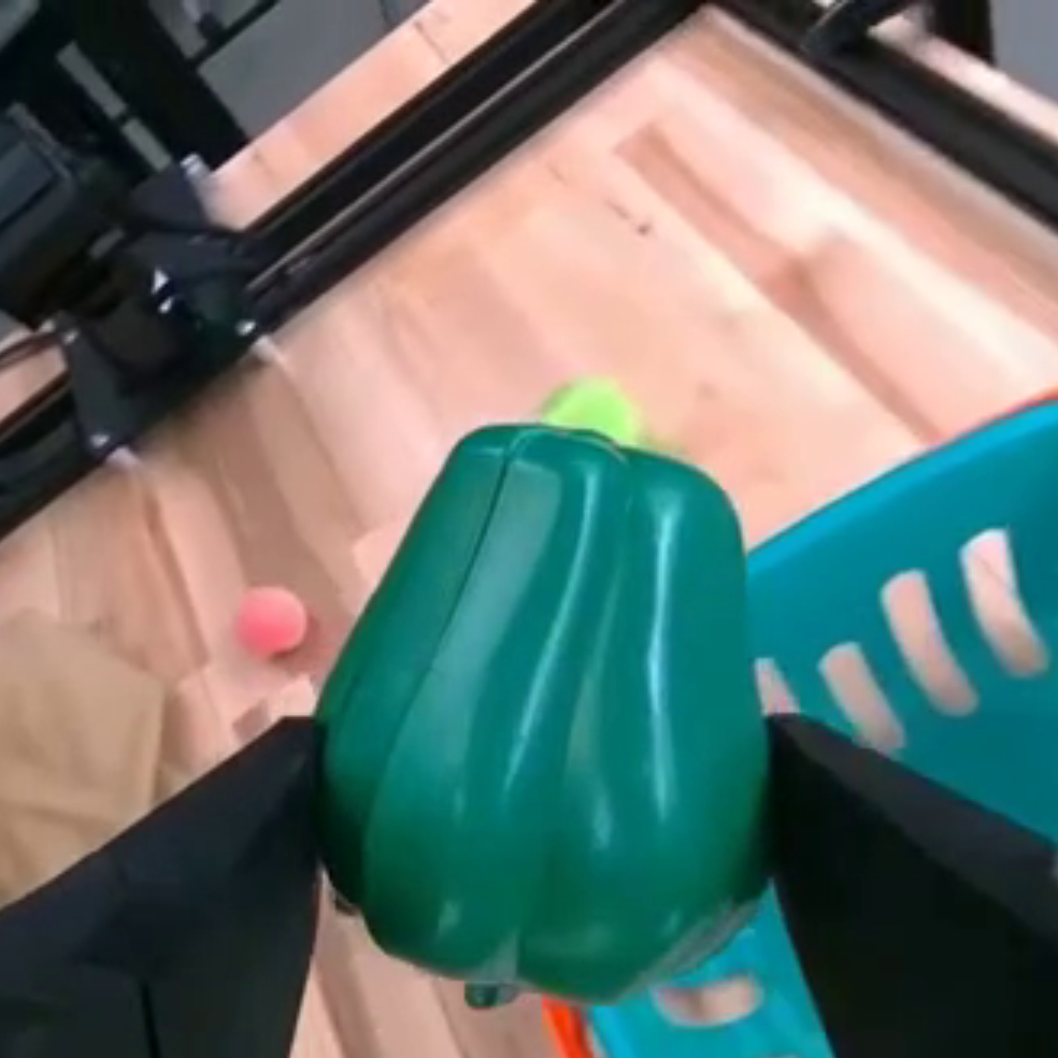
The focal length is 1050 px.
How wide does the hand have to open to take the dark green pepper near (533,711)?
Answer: 4.2 cm.
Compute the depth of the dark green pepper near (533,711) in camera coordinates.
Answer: 9.3 cm.
